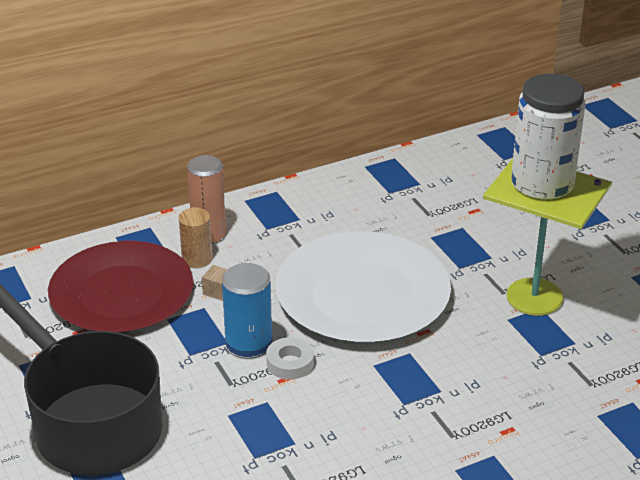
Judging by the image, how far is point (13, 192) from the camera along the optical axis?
7.773ft

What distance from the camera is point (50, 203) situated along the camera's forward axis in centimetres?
241.7

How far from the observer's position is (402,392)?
1.843 meters

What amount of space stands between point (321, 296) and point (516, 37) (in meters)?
0.938

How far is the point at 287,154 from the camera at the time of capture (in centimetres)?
260.2

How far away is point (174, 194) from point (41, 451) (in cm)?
86.7

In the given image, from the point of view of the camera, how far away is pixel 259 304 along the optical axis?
1.842m

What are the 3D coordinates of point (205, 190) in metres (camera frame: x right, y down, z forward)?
(-0.171, -0.074, 2.039)

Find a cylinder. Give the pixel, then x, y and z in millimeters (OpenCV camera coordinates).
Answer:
(195, 237), at (-184, -4, 2021)

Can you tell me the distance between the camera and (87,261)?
205.1 centimetres

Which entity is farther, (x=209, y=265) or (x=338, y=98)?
(x=338, y=98)

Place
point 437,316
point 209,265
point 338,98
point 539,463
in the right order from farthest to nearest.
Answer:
1. point 338,98
2. point 209,265
3. point 437,316
4. point 539,463

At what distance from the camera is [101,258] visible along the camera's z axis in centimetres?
205.9

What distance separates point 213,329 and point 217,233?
0.202m

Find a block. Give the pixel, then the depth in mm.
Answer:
(213, 282), 1982 mm

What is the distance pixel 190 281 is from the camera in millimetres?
2007

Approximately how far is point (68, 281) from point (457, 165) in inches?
26.77

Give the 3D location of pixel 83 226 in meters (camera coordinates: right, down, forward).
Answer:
(-0.428, -0.024, 2.477)

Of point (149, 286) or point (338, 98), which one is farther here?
point (338, 98)
